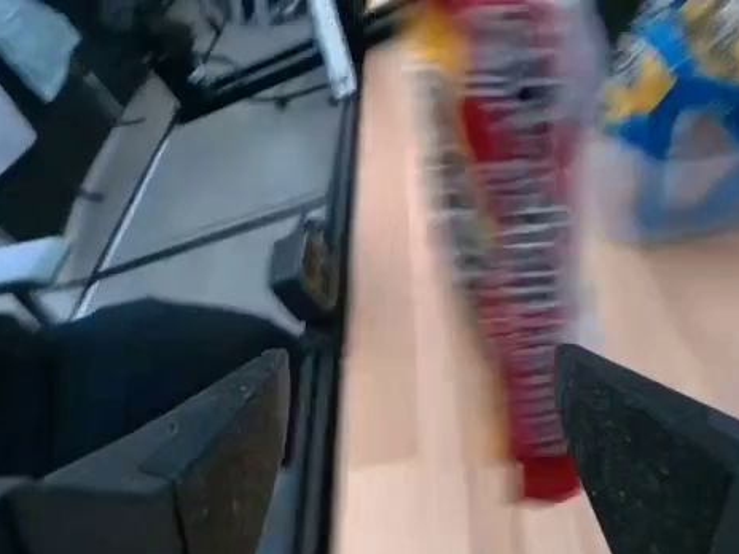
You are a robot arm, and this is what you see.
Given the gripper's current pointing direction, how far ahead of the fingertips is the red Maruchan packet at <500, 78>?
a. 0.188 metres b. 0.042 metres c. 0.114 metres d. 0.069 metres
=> b
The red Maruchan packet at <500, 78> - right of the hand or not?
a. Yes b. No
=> a
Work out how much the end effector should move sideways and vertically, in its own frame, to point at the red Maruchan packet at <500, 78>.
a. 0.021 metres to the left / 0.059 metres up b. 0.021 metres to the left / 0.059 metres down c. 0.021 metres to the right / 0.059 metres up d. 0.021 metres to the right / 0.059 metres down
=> c
